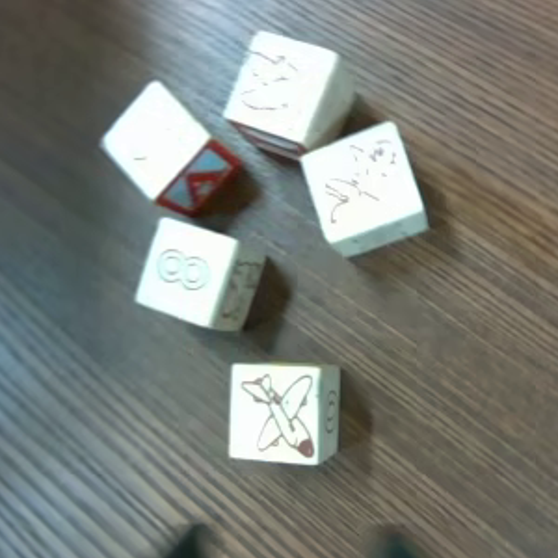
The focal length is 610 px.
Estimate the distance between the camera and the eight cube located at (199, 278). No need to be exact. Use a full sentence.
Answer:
The camera is separated from the eight cube located at (199, 278) by 8 inches.
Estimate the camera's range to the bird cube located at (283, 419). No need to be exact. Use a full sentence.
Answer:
From where the picture was taken, the bird cube located at (283, 419) is about 7 inches away.
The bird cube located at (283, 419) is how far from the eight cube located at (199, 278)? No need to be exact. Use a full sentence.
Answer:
The vector from the eight cube located at (199, 278) to the bird cube located at (283, 419) has a length of 2 inches.
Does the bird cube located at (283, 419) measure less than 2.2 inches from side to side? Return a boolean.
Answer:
True
